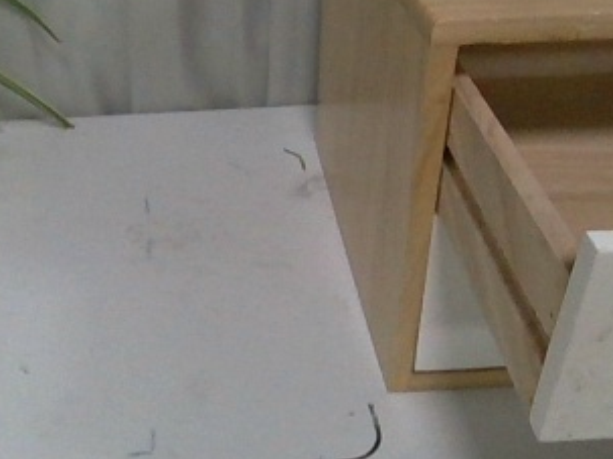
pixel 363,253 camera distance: 47.8 cm.
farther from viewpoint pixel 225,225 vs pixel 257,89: Pixel 257,89.
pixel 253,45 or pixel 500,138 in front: Pixel 500,138.
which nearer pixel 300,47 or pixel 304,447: Pixel 304,447.
